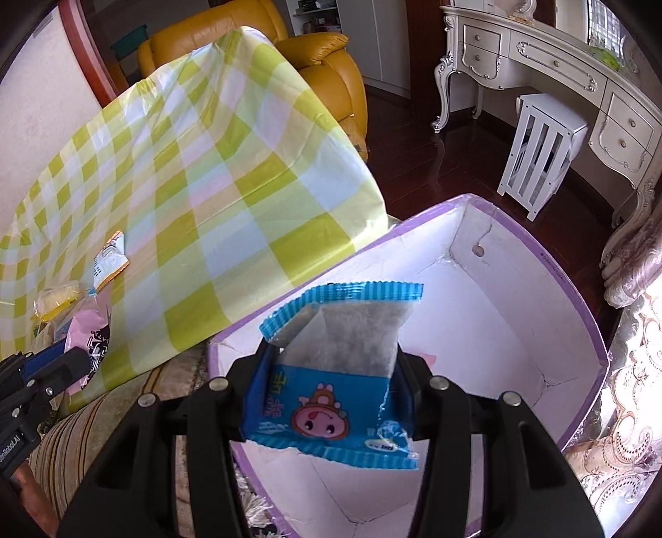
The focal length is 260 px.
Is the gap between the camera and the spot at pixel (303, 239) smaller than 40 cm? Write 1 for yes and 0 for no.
1
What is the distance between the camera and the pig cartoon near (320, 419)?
It's 7.6 cm away.
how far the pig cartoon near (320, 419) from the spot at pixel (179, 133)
I'd say 48.1 cm.
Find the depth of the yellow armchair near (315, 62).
Somewhere near 78.6 cm.
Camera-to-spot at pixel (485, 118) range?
123.4 cm or so.
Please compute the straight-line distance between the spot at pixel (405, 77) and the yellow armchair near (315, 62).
Roughly 98.8 cm in a straight line.
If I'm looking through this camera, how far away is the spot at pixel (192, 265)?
I'd estimate 21.0 cm.
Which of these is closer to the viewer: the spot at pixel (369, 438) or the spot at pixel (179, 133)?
The closer one is the spot at pixel (369, 438).
